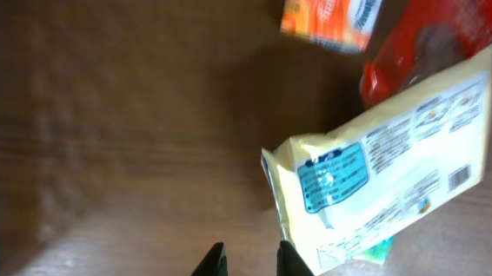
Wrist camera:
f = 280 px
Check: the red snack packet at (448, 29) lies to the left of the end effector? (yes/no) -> No.
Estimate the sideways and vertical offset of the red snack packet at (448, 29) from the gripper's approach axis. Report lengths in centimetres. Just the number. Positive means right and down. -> 16, -7
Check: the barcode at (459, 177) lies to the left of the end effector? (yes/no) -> No.
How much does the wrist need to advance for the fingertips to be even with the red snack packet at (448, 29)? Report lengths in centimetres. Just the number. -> 18
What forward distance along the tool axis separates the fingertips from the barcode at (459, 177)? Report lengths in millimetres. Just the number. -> 150
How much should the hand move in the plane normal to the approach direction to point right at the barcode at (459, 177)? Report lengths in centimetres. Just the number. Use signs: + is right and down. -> 19, 6
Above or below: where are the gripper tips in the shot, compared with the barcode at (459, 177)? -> Below.
